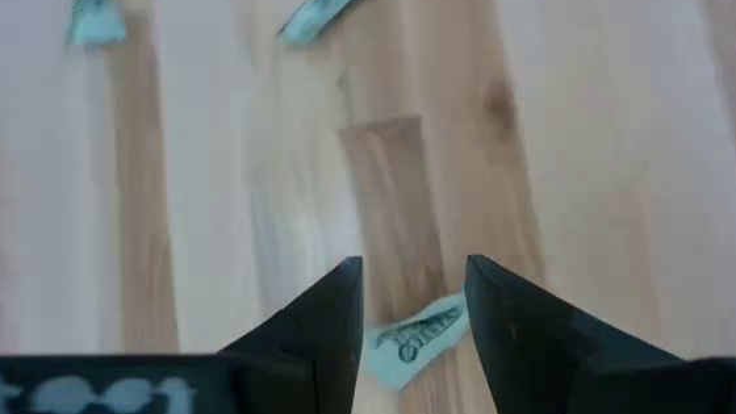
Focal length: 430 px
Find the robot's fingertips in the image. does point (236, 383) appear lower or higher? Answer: In the image, point (236, 383) appears lower than the robot's fingertips.
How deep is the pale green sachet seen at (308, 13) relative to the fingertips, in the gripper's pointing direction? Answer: 12.1 centimeters forward.
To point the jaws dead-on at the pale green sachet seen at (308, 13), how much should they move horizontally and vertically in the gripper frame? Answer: Shift 4.5 centimeters to the left and 7.0 centimeters up.
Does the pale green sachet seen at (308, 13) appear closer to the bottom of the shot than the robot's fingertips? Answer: No.
